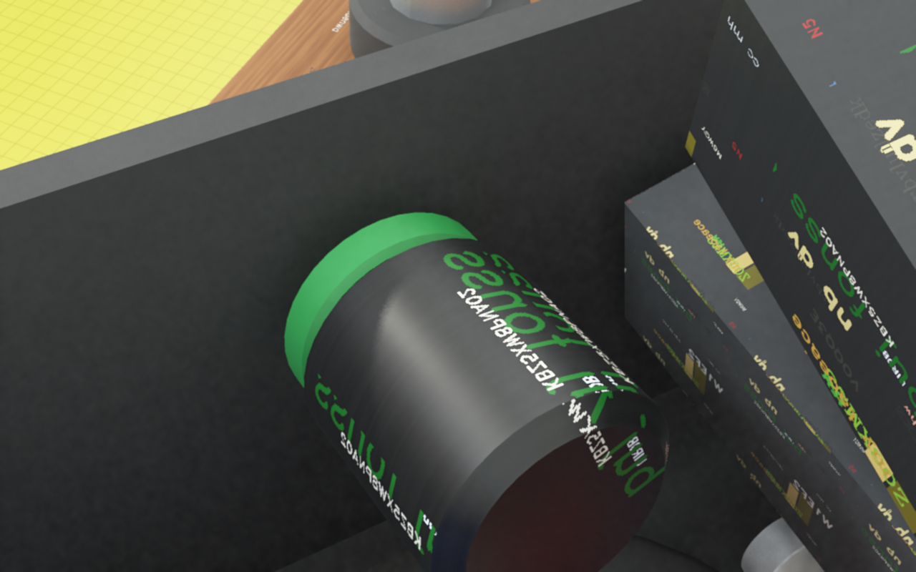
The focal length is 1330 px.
closest to lens, the spot at (602, 386) or the spot at (66, 47) ... the spot at (602, 386)
the jar at (472, 403) camera distance ... 31.2 cm
the spot at (41, 13) camera range ... 219.8 cm
